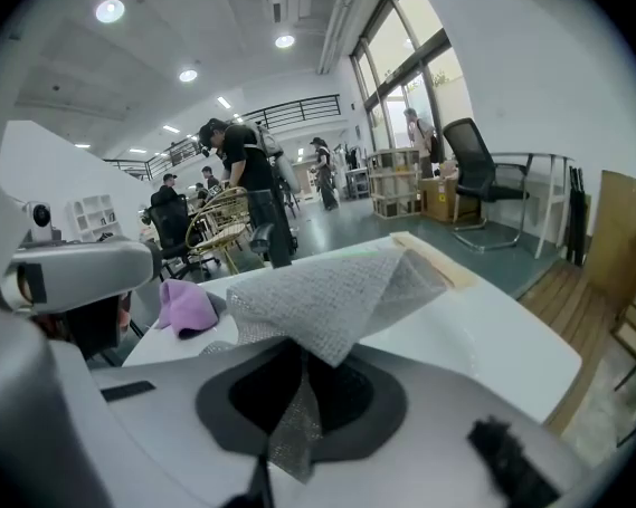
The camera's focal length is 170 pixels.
<question>Under 10 ft from the camera, the surface at (446,173)?</question>
<answer>Yes</answer>
<question>How much distance separates the camera from the surface at (396,204)? A rough figure will do.</question>
<answer>7 ft</answer>
<question>Checking: how far is the surface at (319,245) from my camera right now? A rough figure will do.</question>
<answer>6 ft</answer>
<question>At what distance from the camera does the surface at (335,134) appear? A rough figure will do.</question>
<answer>16 ft</answer>
<question>Range to the surface at (359,227)? A rough figure will do.</question>
<answer>7 ft</answer>
<question>the surface at (449,346) vs the surface at (218,336), which is further away</question>
<answer>The surface at (218,336)</answer>
